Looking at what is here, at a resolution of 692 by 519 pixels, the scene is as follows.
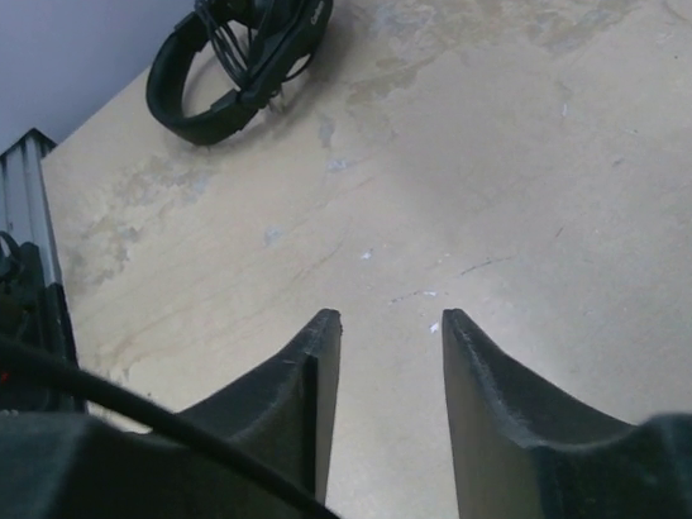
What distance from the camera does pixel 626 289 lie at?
10.14 inches

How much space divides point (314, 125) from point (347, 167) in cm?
6.2

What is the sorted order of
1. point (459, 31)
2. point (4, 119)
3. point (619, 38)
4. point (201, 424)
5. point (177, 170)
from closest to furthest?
1. point (201, 424)
2. point (619, 38)
3. point (459, 31)
4. point (177, 170)
5. point (4, 119)

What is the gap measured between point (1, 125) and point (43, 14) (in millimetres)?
141

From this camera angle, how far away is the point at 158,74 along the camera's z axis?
519mm

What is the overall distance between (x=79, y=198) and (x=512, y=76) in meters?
0.424

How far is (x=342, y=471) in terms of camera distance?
0.288 metres

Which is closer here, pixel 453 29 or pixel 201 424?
pixel 201 424

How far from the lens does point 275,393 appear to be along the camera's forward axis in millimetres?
89

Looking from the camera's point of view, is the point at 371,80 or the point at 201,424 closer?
the point at 201,424

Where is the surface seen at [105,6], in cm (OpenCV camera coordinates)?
(-25.7, -27.2, 61.6)

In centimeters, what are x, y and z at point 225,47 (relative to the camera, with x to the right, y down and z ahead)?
(-9.6, -17.2, 45.6)

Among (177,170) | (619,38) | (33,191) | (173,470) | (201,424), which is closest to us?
(173,470)

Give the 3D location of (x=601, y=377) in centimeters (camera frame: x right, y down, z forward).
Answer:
(11.9, 5.5, 24.5)

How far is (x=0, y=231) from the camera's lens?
55.3cm

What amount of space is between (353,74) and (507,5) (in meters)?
0.128

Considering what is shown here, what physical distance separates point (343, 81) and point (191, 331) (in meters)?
0.225

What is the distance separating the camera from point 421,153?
0.367 metres

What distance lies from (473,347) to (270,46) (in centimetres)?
37.8

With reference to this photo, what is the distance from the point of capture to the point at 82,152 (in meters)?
0.601

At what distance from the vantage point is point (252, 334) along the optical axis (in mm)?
363

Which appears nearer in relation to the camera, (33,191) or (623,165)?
(623,165)

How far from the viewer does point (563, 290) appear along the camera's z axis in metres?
0.274
